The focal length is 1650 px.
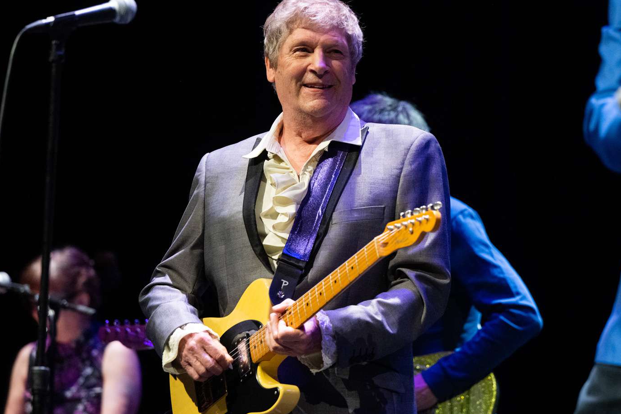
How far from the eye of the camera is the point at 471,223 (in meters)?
8.02

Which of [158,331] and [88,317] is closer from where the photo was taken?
[158,331]

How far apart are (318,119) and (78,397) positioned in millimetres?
3829

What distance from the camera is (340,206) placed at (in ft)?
17.7

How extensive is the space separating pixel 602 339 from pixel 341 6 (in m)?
2.61

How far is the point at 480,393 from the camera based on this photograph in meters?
7.77

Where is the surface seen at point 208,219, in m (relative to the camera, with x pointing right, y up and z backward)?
(-0.37, -0.05, -5.97)

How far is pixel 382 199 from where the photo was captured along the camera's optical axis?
5350mm

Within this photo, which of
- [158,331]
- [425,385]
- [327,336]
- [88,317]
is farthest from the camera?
[88,317]

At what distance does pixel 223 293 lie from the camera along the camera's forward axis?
228 inches

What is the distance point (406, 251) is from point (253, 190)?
0.82m

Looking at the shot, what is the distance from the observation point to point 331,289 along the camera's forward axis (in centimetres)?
472

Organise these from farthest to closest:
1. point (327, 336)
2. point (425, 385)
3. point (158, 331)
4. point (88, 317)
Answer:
point (88, 317) → point (425, 385) → point (158, 331) → point (327, 336)

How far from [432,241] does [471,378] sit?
243cm

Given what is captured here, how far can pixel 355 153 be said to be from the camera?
564cm

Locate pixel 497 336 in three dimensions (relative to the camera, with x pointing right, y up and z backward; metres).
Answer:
(0.88, -0.61, -7.77)

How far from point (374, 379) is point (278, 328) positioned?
1.66 feet

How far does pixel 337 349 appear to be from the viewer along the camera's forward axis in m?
4.77

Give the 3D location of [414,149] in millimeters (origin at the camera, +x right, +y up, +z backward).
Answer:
(346, 191, -5498)

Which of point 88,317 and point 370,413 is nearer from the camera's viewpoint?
point 370,413

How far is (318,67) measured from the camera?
5753 millimetres

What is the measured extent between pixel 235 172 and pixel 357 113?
7.81ft

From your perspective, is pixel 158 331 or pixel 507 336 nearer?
pixel 158 331
